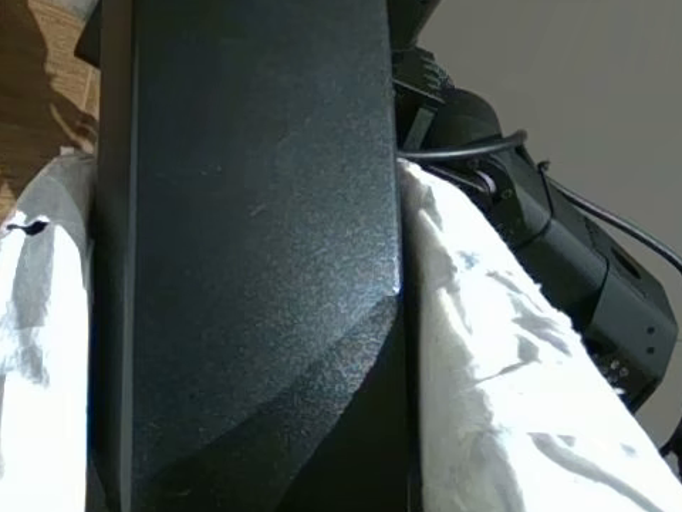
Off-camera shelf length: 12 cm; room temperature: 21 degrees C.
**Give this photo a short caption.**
Black box between white-covered gripper fingers

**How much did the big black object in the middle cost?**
Can't tell from the photo.

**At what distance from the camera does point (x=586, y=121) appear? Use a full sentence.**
In camera coordinates, point (x=586, y=121) has a depth of 1008 mm.

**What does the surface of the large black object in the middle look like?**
It has a fine, speckled texture with a few light scuff marks.

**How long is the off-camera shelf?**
The off-camera shelf is 12 cm long.

